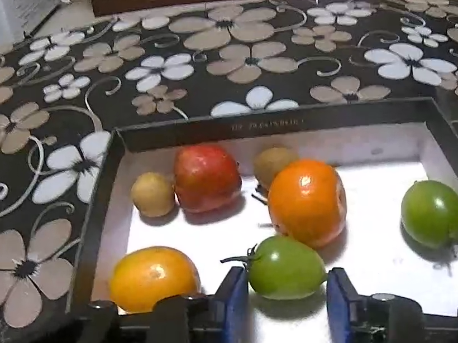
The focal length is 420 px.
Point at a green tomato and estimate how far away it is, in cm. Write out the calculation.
Location: (285, 275)
Opposite edges: (287, 236), (287, 300)
Span in the image = 300 - 236 = 64 px
Physical span ≈ 2.6 cm
Depth = focal length × physical span / span in the image = 420 × 2.6 / 64 = 17.1 cm
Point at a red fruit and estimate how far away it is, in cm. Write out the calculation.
Location: (207, 178)
Opposite edges: (198, 144), (214, 213)
Span in the image = √((214 - 198)² + (213 - 144)²) = 71 px
Physical span ≈ 3.5 cm
Depth = focal length × physical span / span in the image = 420 × 3.5 / 71 = 20.7 cm
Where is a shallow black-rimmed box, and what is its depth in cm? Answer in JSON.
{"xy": [95, 210], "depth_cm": 17.0}
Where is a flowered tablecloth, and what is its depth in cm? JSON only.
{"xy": [9, 121], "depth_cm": 28.6}
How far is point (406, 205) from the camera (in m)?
0.19
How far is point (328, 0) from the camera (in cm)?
42.6
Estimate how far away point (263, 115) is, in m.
0.21
